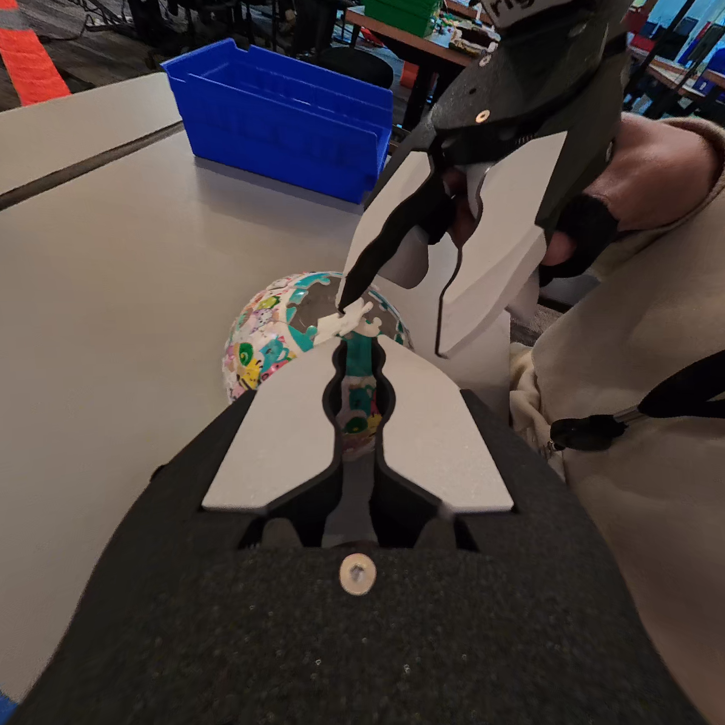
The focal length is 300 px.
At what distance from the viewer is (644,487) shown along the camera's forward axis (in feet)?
0.602

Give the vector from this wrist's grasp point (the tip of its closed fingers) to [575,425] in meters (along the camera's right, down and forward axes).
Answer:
(0.148, 0.053, 0.067)

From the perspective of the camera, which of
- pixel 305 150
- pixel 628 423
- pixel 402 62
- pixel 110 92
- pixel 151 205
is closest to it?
pixel 628 423

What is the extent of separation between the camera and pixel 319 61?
63.57 inches

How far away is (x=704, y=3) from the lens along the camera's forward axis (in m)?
3.241

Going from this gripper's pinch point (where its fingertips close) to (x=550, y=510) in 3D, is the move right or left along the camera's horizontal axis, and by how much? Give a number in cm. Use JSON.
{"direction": "right", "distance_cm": 3.9}

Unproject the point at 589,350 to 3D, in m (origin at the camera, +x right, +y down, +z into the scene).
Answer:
(0.179, -0.009, 0.240)

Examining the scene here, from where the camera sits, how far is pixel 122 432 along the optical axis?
0.227m

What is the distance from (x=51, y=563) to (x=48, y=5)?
14.747ft

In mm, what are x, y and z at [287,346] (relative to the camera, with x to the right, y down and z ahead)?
(-38, -8, 153)

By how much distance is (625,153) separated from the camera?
0.146 metres

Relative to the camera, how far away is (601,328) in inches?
9.13

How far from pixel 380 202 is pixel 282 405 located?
0.128 m

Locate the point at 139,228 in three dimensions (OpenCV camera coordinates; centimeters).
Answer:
(-25.9, -15.5, 35.3)

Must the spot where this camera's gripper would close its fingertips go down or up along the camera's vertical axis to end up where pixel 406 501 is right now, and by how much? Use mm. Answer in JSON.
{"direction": "down", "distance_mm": 41}

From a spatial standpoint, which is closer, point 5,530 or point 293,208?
point 5,530

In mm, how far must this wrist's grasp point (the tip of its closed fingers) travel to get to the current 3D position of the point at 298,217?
362

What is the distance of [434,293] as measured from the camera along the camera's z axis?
39.9 centimetres

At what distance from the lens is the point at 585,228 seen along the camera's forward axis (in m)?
0.121

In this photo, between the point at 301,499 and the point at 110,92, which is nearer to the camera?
the point at 301,499

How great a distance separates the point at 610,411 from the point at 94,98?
0.824m

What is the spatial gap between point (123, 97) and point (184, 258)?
436 millimetres

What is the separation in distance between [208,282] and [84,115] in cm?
41.1

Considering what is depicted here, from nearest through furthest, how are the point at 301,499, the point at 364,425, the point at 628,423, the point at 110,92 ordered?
the point at 301,499 < the point at 364,425 < the point at 628,423 < the point at 110,92

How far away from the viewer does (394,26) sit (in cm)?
123.9

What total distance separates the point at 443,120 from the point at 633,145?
0.092 metres
